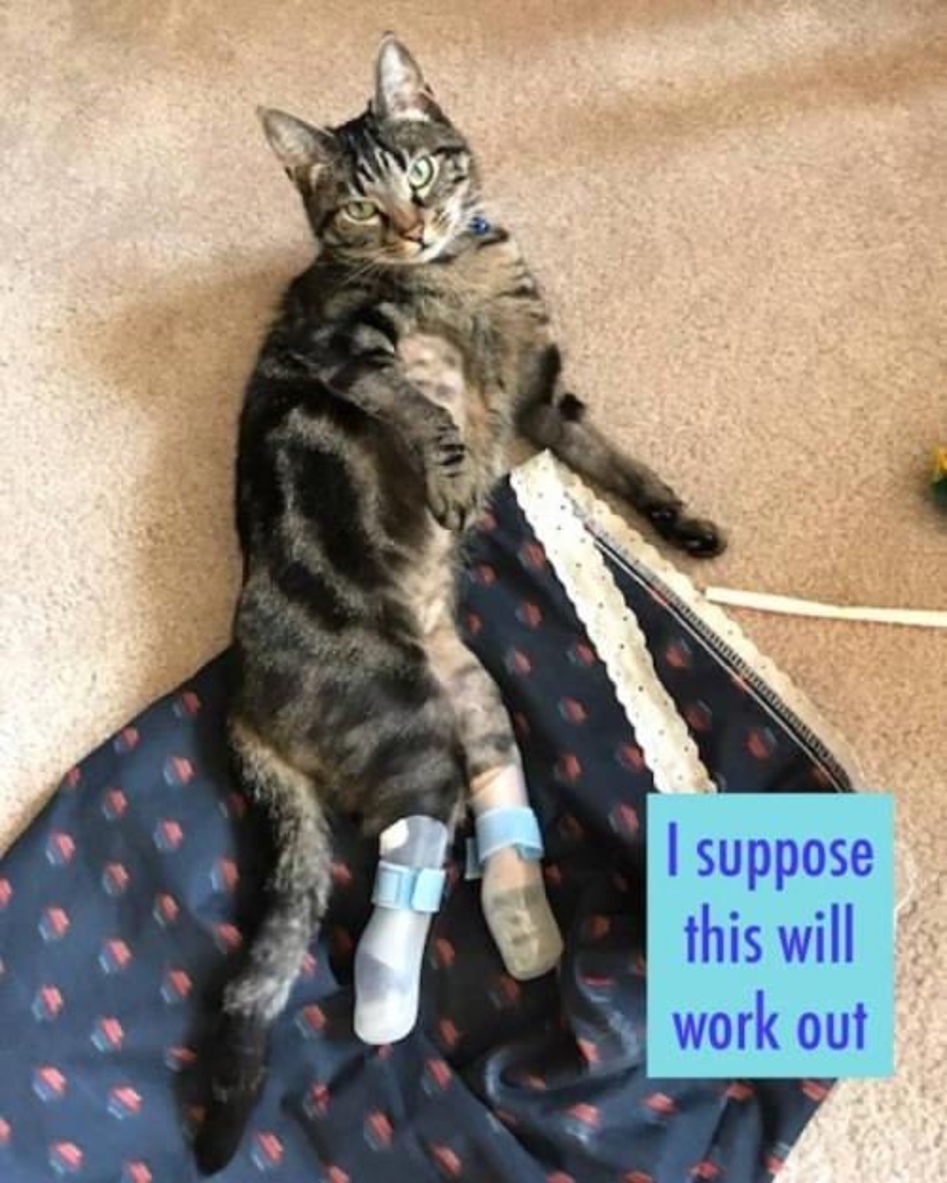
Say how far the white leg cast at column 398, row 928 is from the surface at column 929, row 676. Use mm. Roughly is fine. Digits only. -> 355
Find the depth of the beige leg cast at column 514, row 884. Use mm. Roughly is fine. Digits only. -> 1181
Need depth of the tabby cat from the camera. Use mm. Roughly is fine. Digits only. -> 1230
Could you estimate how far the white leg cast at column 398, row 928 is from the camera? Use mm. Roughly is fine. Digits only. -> 1169
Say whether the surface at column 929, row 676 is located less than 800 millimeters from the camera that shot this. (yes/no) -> no
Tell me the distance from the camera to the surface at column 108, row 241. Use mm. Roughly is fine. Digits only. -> 1480
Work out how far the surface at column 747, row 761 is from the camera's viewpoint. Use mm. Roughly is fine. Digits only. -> 1189
